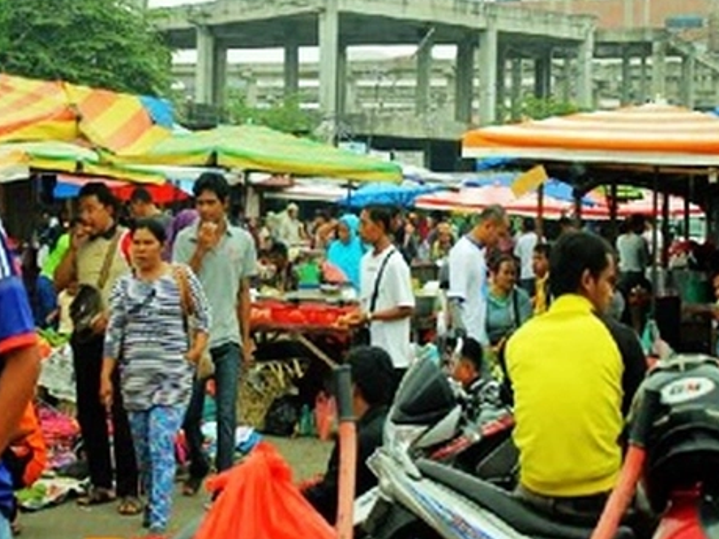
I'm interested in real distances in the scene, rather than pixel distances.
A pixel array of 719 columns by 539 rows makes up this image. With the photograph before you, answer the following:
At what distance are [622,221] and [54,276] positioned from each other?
1646 cm

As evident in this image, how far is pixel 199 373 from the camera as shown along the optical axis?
8725mm

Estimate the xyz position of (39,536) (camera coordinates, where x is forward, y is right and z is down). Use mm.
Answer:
(8195, -1710, 1429)

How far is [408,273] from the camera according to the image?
9974 millimetres

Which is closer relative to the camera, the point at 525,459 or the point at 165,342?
the point at 525,459

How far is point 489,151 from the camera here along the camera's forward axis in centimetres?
1001

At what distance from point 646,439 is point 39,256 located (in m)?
17.1

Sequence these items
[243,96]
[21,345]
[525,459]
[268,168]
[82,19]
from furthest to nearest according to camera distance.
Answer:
[243,96] → [82,19] → [268,168] → [525,459] → [21,345]

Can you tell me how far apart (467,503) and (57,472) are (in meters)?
5.20

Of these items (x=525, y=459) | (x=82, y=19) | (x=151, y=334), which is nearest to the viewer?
(x=525, y=459)

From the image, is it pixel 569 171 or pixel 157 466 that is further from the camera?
pixel 569 171

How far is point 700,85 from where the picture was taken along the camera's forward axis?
76.0m

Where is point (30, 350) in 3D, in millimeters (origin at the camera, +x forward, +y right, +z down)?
(3665, -789, 194)

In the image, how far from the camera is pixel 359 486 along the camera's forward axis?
6.24m

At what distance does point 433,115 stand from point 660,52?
43.1 ft

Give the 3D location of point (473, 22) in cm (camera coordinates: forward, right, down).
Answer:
(6715, 502, -1083)

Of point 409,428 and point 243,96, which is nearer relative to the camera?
point 409,428

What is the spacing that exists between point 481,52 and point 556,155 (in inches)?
2363

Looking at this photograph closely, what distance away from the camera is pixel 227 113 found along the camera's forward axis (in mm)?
56819

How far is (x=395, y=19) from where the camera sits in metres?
64.4

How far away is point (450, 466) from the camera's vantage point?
5.92 m

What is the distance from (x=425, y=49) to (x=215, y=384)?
6140 cm

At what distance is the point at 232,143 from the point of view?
12662mm
